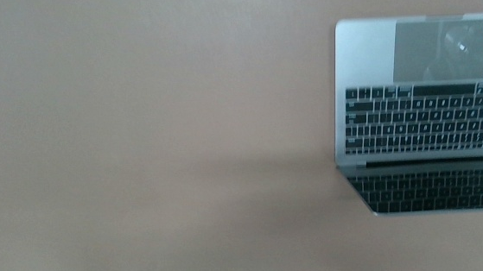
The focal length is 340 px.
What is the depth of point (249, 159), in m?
0.522
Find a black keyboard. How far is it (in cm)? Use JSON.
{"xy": [409, 118], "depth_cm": 50.2}
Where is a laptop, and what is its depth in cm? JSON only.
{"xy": [437, 92], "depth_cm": 49.2}
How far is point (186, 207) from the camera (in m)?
0.543
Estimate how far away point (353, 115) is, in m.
0.499
